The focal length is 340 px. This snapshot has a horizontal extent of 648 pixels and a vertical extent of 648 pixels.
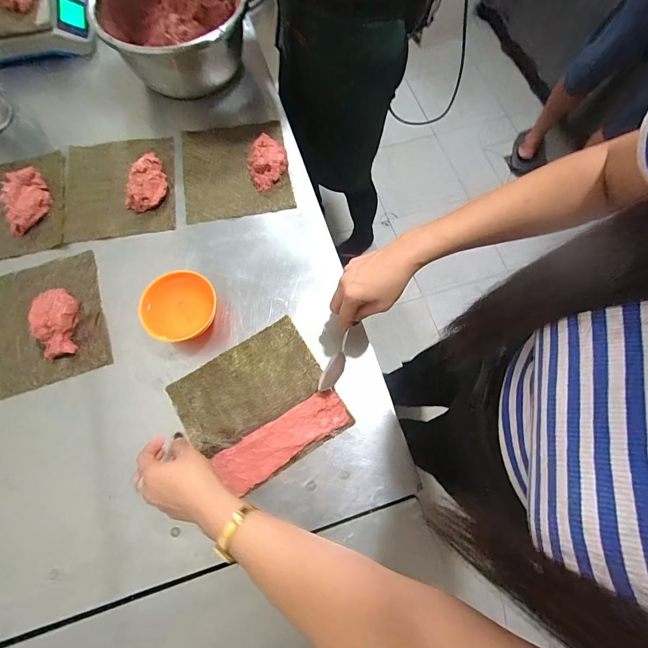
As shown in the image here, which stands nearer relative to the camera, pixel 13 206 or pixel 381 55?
pixel 13 206

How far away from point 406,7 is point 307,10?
196 millimetres

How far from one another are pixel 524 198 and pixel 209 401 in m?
0.455

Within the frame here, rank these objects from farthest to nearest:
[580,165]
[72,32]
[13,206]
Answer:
[72,32] → [13,206] → [580,165]

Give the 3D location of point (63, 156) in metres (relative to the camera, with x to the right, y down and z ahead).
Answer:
(-0.470, -0.303, 0.608)

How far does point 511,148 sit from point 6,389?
81.34 inches

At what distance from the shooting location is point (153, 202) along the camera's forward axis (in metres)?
0.569

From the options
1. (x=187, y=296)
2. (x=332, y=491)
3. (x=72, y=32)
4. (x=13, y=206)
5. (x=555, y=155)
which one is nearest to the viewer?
(x=332, y=491)

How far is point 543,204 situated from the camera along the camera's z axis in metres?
0.333

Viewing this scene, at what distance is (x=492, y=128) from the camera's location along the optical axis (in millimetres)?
1631

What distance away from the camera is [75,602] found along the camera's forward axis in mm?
393

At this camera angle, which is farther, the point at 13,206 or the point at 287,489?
the point at 13,206

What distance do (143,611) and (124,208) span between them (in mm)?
579

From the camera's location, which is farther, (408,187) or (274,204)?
(408,187)

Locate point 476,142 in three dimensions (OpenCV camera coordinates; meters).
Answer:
(0.746, -0.889, 1.652)

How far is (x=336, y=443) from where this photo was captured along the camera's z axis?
0.453 m

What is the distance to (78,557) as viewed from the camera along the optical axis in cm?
41.0

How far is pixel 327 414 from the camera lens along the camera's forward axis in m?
0.458

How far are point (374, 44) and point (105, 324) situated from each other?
767 mm

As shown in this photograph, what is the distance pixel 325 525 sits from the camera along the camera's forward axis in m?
0.423

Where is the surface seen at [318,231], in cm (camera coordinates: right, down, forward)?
(-0.9, -15.5, 56.2)

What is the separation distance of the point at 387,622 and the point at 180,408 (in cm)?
36.0

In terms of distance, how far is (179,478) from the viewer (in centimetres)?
35.0
